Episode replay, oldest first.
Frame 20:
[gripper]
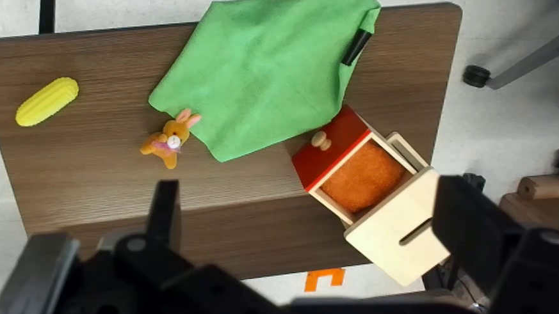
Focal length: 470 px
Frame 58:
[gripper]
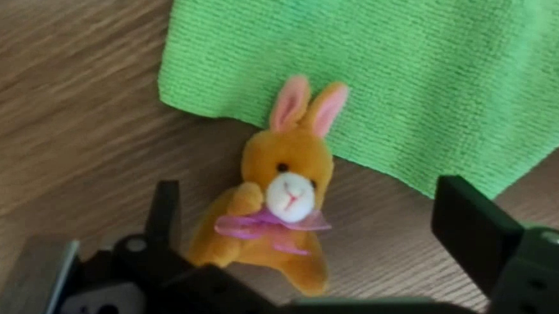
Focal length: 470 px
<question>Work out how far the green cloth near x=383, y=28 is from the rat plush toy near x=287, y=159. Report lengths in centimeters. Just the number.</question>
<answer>6.5</answer>
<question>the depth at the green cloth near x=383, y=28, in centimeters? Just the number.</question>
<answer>19.0</answer>
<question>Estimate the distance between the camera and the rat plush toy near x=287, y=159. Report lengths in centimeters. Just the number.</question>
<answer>18.4</answer>
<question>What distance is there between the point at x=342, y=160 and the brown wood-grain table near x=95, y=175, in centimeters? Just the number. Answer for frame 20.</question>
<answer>34.6</answer>
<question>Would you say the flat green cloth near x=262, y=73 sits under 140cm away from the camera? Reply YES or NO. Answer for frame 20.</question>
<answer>YES</answer>
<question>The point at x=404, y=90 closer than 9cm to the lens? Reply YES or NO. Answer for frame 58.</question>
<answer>NO</answer>
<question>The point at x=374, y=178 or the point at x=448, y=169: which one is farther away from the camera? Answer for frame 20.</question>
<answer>point at x=448, y=169</answer>
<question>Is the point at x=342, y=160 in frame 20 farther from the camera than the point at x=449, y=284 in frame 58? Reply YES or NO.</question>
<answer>YES</answer>
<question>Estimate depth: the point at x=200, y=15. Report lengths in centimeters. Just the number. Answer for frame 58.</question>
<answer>18.0</answer>
